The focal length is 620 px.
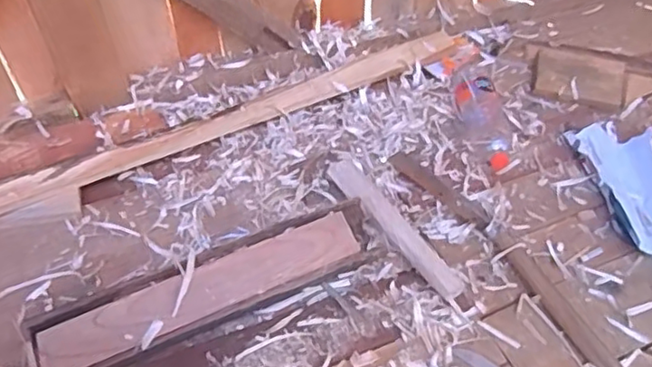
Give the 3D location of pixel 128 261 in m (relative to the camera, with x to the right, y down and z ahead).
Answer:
(-0.257, 0.104, 0.822)

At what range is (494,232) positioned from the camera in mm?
870

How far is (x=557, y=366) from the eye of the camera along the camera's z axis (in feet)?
2.440

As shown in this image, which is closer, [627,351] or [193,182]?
[627,351]

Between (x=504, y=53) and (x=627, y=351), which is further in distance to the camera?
(x=504, y=53)

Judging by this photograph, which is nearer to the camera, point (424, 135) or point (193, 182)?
point (193, 182)

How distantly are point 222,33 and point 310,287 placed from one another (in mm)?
446

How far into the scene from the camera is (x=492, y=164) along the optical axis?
3.135 feet

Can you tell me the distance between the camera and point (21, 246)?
0.832 meters

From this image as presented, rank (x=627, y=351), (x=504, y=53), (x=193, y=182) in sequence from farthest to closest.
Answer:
(x=504, y=53) → (x=193, y=182) → (x=627, y=351)

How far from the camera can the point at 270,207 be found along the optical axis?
891 mm

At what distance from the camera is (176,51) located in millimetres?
1030

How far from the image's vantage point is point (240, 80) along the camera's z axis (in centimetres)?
105.3

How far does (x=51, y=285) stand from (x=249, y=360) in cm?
27.3

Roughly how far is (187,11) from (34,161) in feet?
1.083

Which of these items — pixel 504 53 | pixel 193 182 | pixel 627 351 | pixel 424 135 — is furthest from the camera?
pixel 504 53

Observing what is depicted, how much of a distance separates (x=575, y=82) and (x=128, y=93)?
748 mm

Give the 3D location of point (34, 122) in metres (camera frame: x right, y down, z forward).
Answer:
(-0.422, -0.086, 0.932)

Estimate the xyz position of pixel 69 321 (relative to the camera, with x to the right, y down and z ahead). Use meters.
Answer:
(-0.288, 0.156, 0.705)

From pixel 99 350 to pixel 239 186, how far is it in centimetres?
31.2

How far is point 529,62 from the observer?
3.772 ft

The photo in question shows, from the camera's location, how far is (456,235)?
875 millimetres

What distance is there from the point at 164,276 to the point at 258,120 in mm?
317
